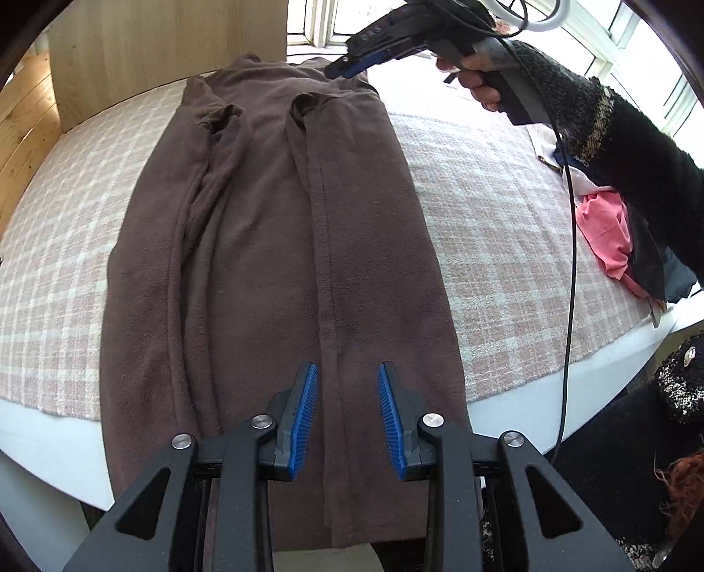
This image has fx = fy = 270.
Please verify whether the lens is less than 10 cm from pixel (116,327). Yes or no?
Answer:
no
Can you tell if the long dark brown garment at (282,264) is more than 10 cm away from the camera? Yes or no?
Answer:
yes
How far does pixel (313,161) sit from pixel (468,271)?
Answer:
approx 14.9 cm
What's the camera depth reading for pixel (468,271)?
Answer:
Maybe 19.6 cm.
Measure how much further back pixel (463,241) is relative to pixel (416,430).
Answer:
It's 13.1 cm deeper.
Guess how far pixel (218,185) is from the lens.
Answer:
I'd estimate 18.0 cm.
